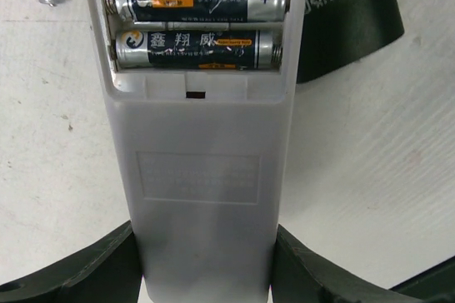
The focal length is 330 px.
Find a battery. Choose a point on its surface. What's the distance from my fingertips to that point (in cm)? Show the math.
Where the fingertips would meet: at (206, 228), depth ≈ 14.9 cm
Battery: at (142, 4), depth ≈ 8.0 cm
Ahead = object depth − fingertip depth = 8.0 − 14.9 = -6.9 cm
Right of the fingertips ≈ -1.4 cm
Down from the fingertips ≈ -6.3 cm
Total distance = √(ahead² + right² + down²) = √((-6.9)² + (-1.4)² + (-6.3)²) = 9.4 cm
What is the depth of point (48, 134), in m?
0.181
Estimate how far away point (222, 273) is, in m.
0.128
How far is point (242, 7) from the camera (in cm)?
7.8
